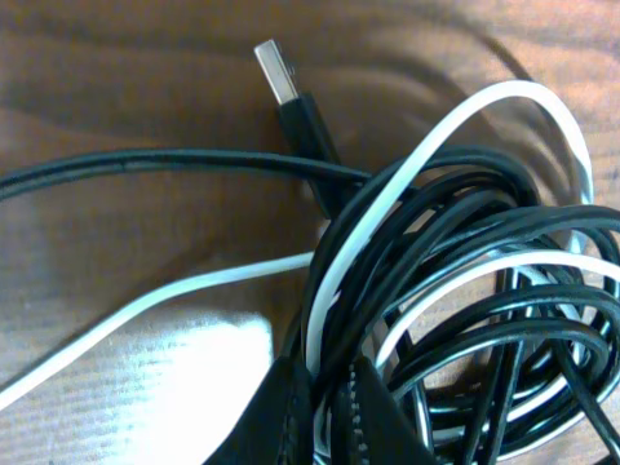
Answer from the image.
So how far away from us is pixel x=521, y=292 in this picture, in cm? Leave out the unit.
10.0
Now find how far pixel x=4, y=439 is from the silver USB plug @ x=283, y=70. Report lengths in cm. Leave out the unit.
11.2
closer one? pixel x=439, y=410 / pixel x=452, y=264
pixel x=452, y=264
